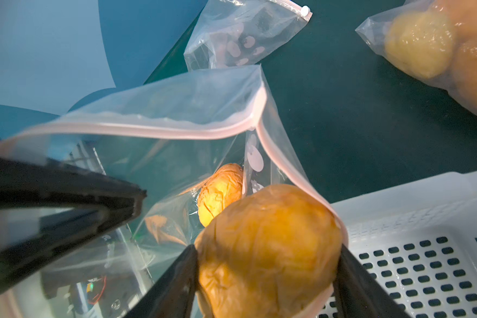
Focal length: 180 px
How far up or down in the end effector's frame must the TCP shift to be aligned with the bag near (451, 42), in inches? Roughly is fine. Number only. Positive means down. -4
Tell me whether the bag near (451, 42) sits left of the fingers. no
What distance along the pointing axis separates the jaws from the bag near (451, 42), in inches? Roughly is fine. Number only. 6
